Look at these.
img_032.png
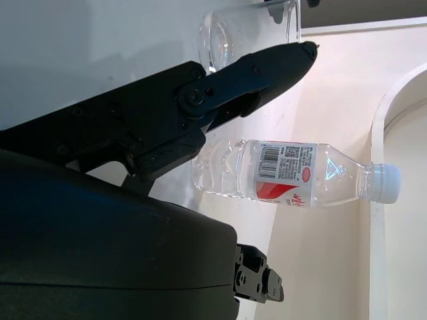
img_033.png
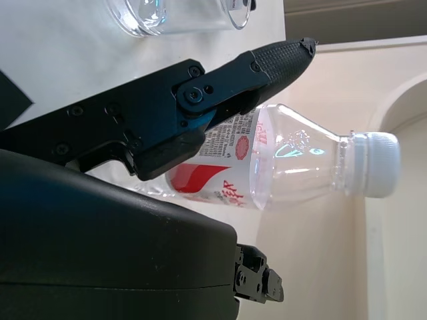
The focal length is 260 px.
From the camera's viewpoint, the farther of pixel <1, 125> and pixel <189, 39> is pixel <189, 39>.
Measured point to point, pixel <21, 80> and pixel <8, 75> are 0.2 inches apart.
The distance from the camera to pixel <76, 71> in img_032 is 5.1 inches.
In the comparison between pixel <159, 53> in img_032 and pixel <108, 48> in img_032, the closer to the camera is pixel <108, 48> in img_032.
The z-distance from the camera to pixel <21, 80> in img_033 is 5.2 inches.
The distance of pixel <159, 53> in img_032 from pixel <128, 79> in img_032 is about 1.6 inches.
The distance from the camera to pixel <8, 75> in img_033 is 4.9 inches.
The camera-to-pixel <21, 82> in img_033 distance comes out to 5.2 inches.
